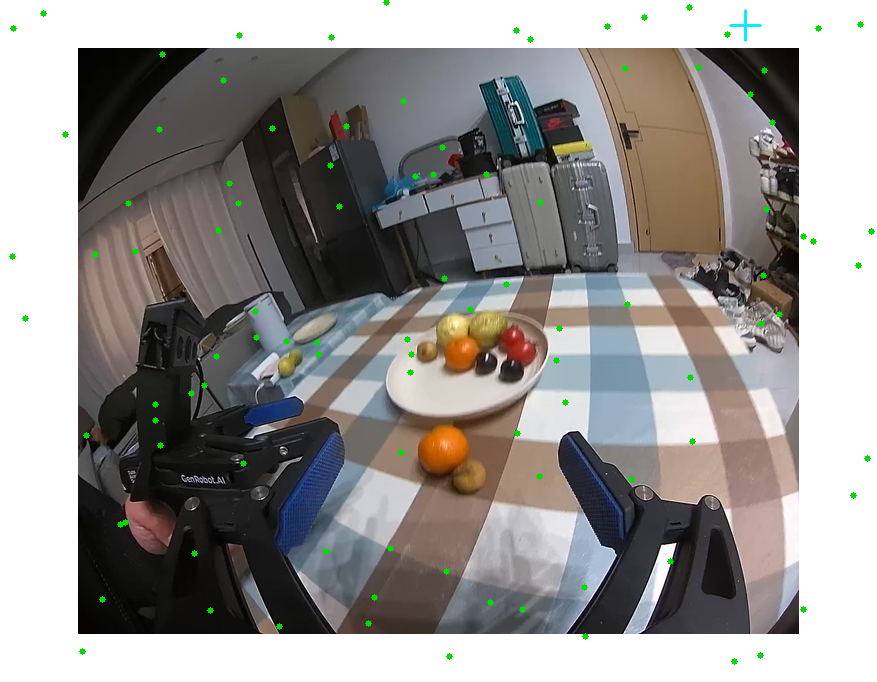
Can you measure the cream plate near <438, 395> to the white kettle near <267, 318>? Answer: 40.7 in
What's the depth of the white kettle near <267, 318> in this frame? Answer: 40.2 in
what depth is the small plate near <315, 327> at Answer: 39.0 in
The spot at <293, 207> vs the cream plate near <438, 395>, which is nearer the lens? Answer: the cream plate near <438, 395>
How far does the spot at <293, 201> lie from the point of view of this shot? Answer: 86.3 in
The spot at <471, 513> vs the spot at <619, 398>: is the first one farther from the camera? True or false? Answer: false
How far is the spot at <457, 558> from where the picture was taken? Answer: 5.9 in
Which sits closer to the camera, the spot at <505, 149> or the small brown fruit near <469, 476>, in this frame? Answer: the small brown fruit near <469, 476>
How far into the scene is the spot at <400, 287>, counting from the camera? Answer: 91.3 in
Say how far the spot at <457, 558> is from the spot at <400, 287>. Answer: 89.7 in
